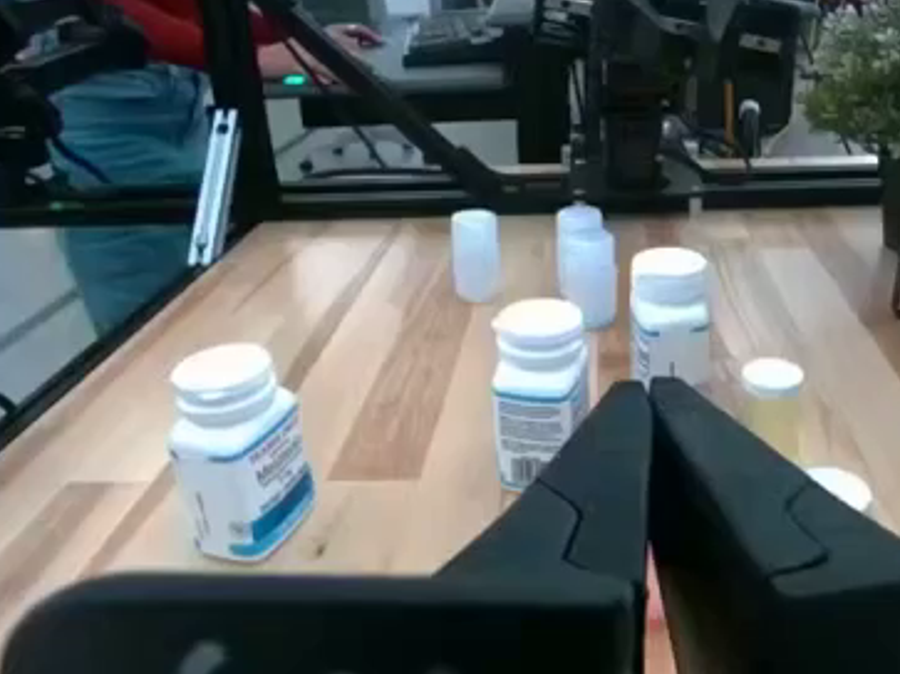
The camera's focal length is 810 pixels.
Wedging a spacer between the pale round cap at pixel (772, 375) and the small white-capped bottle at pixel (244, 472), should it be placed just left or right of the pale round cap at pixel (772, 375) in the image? left
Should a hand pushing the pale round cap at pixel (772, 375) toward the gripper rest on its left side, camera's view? no
